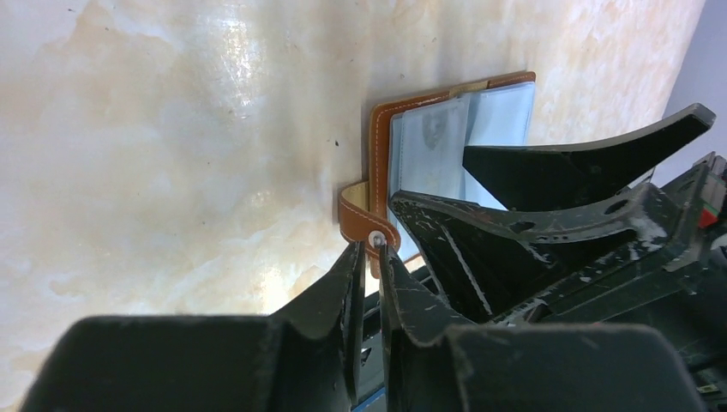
The segment joining the surface at (654, 112) and the surface at (29, 309) has a length of 683 mm.
The distance between the lens and the surface at (702, 342) is 131 mm.
The estimated depth of the surface at (654, 112) from the camera is 527 mm.
